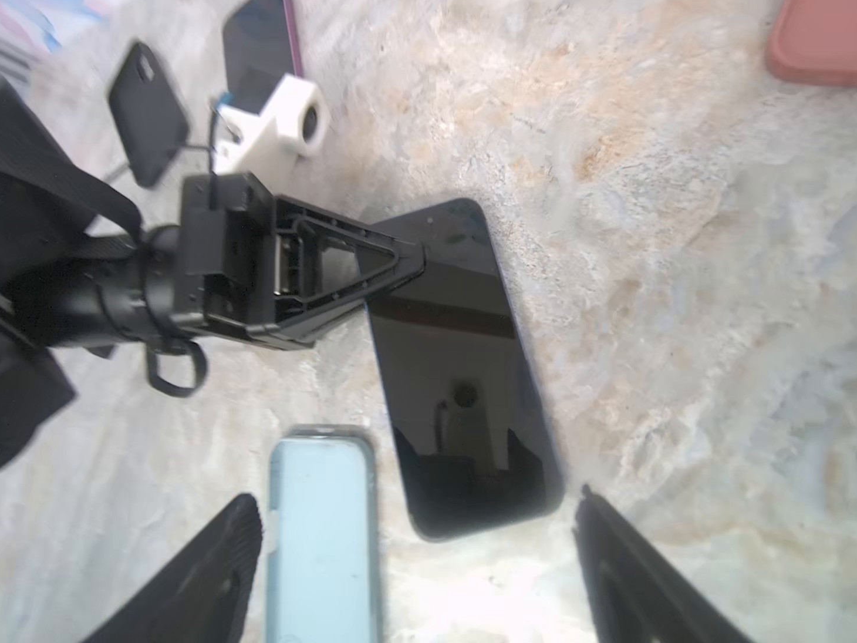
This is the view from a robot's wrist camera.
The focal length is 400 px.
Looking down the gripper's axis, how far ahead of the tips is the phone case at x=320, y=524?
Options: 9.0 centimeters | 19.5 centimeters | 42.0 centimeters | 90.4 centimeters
9.0 centimeters
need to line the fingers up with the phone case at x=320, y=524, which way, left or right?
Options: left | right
left
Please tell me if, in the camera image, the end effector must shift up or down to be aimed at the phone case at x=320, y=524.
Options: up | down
down
